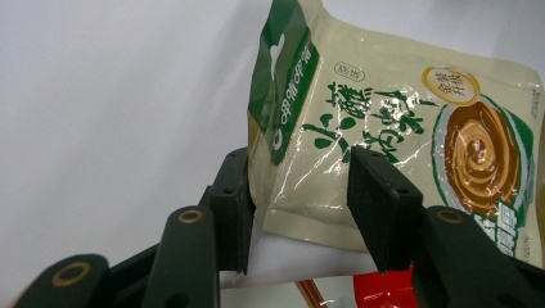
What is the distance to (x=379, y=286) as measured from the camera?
0.367 ft

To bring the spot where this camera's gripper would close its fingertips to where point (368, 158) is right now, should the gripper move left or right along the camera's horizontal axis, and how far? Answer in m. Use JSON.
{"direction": "right", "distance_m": 0.022}

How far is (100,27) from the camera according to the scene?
0.16m

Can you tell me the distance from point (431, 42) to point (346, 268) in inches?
5.43

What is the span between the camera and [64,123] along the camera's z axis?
0.14m

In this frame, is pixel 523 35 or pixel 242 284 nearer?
pixel 242 284

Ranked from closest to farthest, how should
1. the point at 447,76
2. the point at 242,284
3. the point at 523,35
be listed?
the point at 242,284 < the point at 447,76 < the point at 523,35

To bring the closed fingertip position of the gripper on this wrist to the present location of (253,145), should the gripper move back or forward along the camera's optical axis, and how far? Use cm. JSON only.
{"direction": "back", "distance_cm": 2.9}

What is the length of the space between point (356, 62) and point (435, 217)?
111 millimetres

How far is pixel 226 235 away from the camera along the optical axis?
0.244 feet

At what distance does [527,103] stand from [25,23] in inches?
10.88

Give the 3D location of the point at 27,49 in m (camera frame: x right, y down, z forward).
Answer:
(-0.134, -0.057, 0.152)

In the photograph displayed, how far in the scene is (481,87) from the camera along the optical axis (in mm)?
145

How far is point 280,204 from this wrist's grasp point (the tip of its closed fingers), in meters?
0.02

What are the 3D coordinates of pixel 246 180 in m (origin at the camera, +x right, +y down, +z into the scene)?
(-0.008, 0.008, 0.085)

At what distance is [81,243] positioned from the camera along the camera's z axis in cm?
12.4

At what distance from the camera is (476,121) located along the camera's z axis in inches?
5.29

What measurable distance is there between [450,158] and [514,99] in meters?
0.06

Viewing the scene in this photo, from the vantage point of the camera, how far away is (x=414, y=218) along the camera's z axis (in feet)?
0.24

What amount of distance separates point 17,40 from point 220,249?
0.17 metres

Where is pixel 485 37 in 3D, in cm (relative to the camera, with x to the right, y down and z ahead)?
(12.8, -7.0, 16.7)

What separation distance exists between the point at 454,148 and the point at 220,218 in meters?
0.11

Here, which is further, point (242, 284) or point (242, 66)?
point (242, 66)

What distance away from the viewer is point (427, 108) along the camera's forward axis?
0.14 m

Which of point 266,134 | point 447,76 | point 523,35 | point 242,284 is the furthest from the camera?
point 523,35

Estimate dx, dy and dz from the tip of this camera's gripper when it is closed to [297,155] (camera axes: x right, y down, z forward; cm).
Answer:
(0.3, -0.7, 2.3)

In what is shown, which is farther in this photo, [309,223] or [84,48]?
[84,48]
